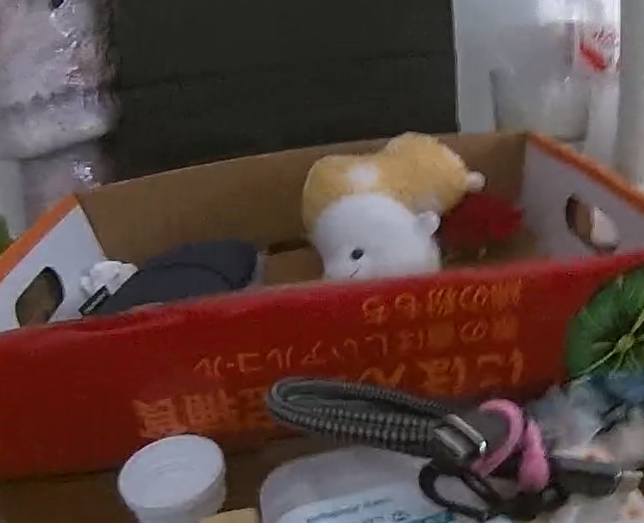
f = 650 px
Q1. which is nearer, point x=312, y=99 or point x=189, y=361
Tell me briefly.
A1. It looks like point x=189, y=361 is nearer.

Q2. please estimate depth for point x=260, y=135
Tell me briefly.
A2. It's 0.493 meters away.

Q3. From the camera, how far is point x=368, y=170? Tell me briefly.
A3. The depth is 0.378 meters.

